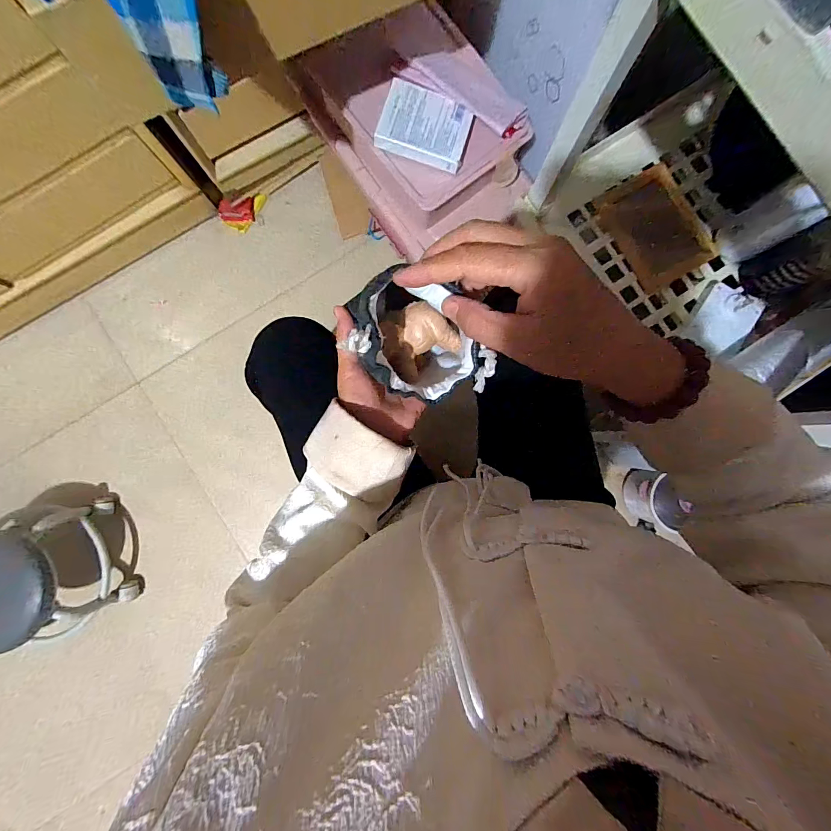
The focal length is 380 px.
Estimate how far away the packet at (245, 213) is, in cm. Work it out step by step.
Edges: (217, 209), (262, 209)
Physical size ≈ 11.7 cm
Size in pixels = 262 - 217 = 45 px
Depth = focal length * physical size / size in pixels = 380 * 11.7 / 45 = 98.8 cm
